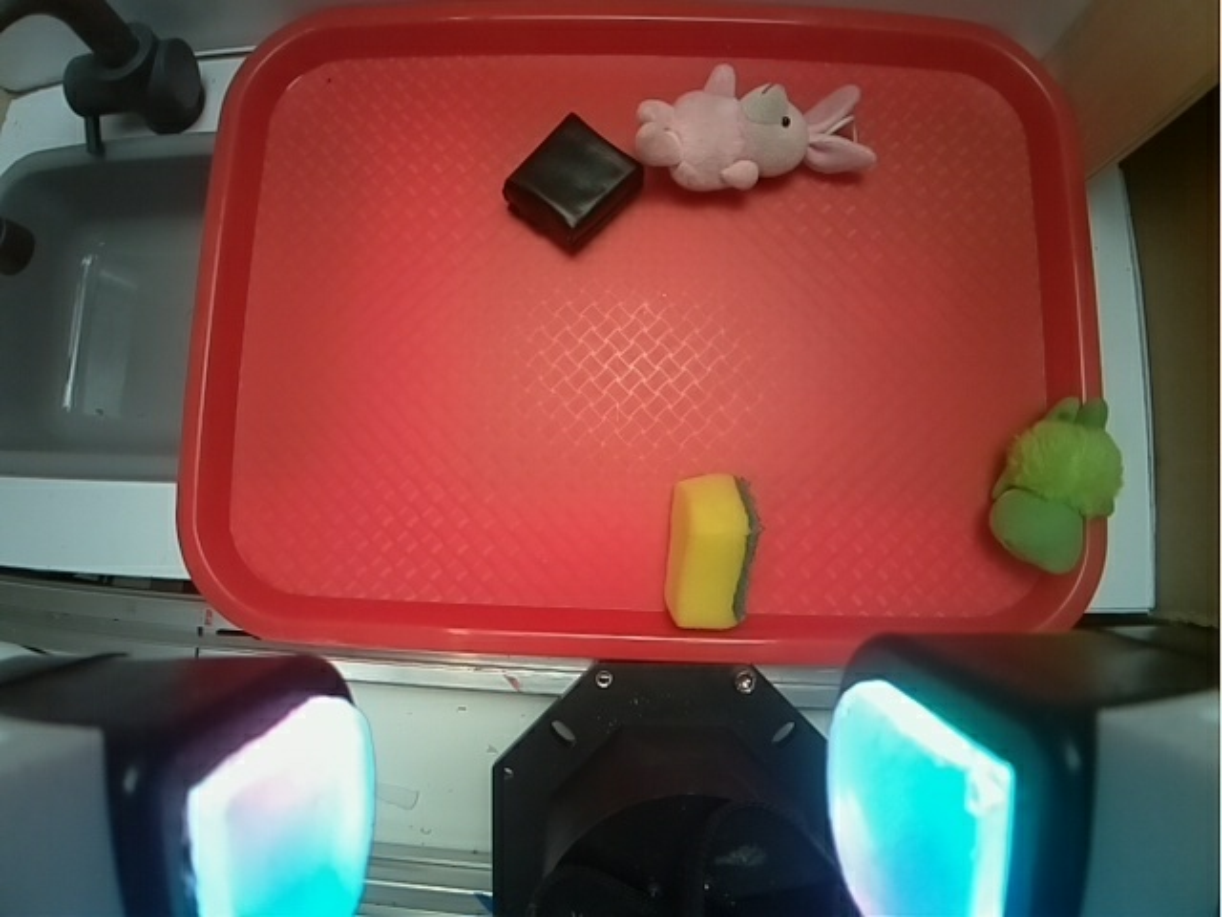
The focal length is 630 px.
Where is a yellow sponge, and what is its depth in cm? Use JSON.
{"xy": [718, 505], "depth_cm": 27.6}
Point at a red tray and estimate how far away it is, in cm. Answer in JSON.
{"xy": [447, 411], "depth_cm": 30.6}
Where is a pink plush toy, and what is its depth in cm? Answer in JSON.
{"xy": [718, 142], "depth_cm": 28.9}
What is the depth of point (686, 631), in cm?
28.3
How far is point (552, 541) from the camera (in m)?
0.299
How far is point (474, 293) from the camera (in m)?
0.309
